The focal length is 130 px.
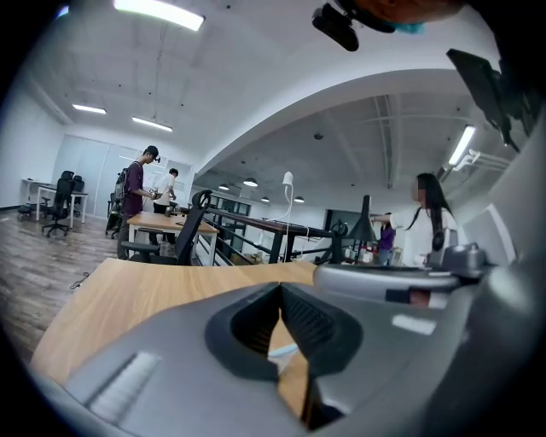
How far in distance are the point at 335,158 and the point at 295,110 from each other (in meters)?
3.271

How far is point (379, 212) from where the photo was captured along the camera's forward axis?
4.254m

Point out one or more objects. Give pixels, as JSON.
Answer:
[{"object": "black railing", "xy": [257, 235]}]

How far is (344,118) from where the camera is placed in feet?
7.034

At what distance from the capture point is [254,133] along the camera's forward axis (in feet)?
5.043

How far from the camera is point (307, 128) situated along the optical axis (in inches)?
106.99

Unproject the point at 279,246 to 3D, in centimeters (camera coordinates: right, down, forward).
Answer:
(3.0, 21.1, 93.9)

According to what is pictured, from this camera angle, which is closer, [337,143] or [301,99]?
[301,99]

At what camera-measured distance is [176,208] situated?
237.0cm

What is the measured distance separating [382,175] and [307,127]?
3.418 metres

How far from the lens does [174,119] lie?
2696 mm

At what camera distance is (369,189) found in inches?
176.58

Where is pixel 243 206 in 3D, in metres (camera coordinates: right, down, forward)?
(-1.468, -0.505, 5.834)

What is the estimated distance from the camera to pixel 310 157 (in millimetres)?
3936

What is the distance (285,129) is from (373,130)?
2106mm

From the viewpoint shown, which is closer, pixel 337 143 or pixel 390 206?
pixel 337 143

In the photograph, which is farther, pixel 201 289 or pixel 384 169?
pixel 384 169

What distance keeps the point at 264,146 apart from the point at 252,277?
13.350ft
